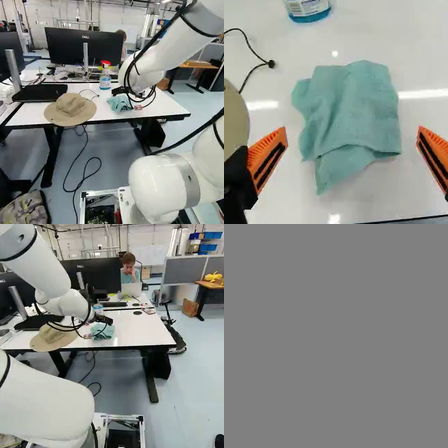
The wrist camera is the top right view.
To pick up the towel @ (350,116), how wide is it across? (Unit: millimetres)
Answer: ~169 mm
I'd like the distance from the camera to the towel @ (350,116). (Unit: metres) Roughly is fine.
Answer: ~0.25 m
